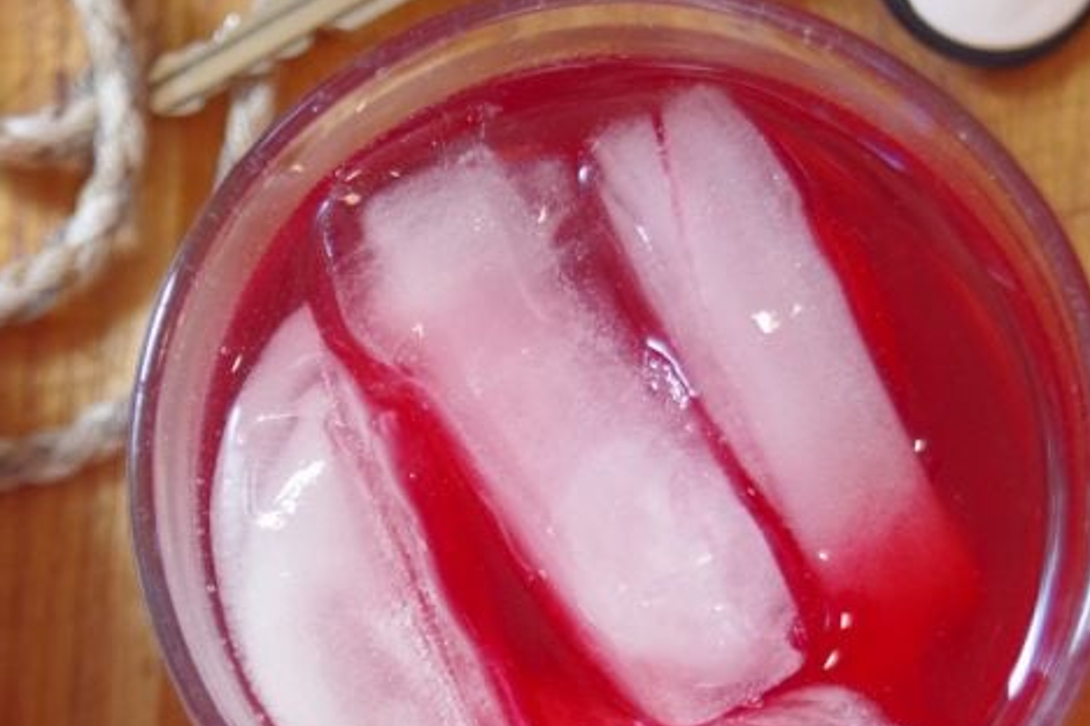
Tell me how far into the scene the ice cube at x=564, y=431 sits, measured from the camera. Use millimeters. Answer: 378mm
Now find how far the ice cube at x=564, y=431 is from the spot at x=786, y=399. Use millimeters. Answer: 23mm
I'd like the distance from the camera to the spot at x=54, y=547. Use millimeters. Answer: 412mm
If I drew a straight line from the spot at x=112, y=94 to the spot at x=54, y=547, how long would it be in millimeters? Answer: 52mm
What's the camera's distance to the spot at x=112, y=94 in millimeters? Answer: 408mm
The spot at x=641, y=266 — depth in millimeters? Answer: 383mm
